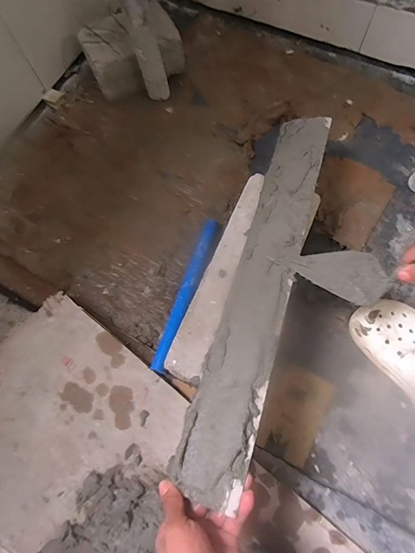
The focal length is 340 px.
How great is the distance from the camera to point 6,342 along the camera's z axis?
1.875 ft

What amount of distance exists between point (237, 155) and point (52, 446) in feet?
2.016

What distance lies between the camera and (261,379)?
1.291 feet

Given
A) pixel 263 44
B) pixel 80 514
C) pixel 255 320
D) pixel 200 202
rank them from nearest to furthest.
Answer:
1. pixel 255 320
2. pixel 80 514
3. pixel 200 202
4. pixel 263 44

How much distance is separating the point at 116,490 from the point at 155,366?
0.176m

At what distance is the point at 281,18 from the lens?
0.771 meters

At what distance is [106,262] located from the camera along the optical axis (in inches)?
25.82

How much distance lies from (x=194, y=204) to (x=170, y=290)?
183mm

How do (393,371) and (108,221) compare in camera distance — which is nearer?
(393,371)

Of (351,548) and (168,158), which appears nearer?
(351,548)

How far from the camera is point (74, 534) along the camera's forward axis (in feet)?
1.510

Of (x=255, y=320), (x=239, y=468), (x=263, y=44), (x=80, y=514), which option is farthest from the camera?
(x=263, y=44)

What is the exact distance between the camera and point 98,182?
0.713 metres

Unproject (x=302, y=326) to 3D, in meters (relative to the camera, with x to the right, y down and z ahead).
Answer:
(0.163, 0.086, 0.577)

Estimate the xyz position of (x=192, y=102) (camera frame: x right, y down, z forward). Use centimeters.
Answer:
(-3.4, -38.9, 75.3)

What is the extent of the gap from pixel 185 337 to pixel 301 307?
21.8 cm

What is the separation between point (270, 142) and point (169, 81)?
0.912 ft

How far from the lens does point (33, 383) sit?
539 mm

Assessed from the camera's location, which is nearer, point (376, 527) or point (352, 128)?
point (376, 527)

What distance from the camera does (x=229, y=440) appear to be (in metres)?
0.365

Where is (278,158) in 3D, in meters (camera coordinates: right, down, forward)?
(0.119, -0.197, 0.564)

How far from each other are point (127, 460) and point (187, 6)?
101.8cm

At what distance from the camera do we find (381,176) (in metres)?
0.674
